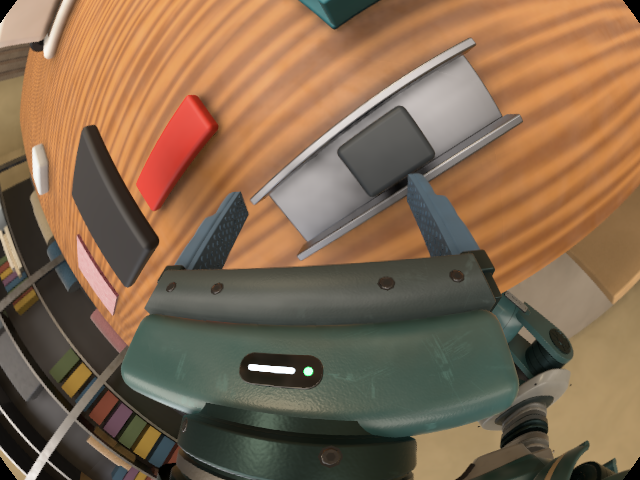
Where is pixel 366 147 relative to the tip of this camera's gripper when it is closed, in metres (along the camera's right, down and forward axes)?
(0.030, -0.033, -0.001)

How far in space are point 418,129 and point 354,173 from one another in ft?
0.182

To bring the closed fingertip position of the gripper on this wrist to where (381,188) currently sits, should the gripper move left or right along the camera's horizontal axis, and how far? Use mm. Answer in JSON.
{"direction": "right", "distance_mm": 42}

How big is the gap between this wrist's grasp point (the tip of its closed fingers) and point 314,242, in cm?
7.5

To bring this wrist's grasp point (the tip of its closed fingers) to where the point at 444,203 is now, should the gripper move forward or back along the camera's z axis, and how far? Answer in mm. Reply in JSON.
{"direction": "back", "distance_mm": 45}

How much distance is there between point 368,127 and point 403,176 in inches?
1.65

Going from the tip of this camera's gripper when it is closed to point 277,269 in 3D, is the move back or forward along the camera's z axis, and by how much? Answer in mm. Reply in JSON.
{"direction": "back", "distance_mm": 80}

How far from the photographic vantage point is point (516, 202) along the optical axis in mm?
181

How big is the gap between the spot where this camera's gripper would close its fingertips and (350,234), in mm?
106

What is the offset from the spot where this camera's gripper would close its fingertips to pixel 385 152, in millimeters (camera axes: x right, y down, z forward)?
(43, -29, -3)

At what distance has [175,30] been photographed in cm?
17.2

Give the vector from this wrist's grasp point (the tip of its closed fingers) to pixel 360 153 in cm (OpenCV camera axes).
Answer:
(2.6, -2.9, 0.2)

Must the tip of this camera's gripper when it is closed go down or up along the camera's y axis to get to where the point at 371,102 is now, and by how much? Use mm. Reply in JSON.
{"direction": "up", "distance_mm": 70}

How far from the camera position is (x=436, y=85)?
0.493 feet

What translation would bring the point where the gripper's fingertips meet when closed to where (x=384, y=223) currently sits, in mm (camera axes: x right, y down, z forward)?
(64, 13, 83)

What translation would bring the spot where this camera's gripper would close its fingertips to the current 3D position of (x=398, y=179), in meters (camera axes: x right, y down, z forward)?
(0.053, -0.012, 0.004)

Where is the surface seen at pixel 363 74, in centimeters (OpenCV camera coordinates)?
(3.9, -15.0, 17.1)

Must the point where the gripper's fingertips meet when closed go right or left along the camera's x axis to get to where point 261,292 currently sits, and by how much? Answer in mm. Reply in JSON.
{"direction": "left", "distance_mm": 19}

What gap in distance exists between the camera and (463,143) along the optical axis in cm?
15.4

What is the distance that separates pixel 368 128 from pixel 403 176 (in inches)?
1.63
